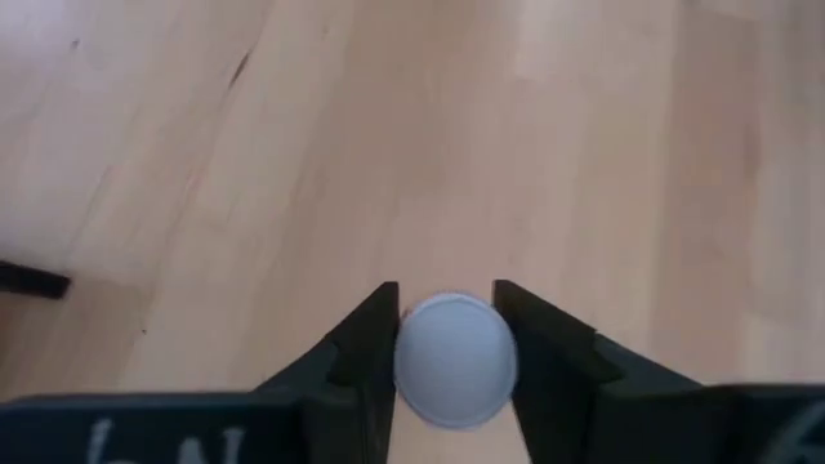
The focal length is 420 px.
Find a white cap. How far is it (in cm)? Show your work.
Position in the image: (456, 367)
Edges: (455, 293), (455, 428)
Span in pixels = 428 - 293 = 135 px
Real span ≈ 2.7 cm
Distance from the camera = focal length · real span / span in pixels = 420 · 2.7 / 135 = 8.4 cm
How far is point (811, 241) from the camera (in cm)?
22.4
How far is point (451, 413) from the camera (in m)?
0.08
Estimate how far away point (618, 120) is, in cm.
23.5
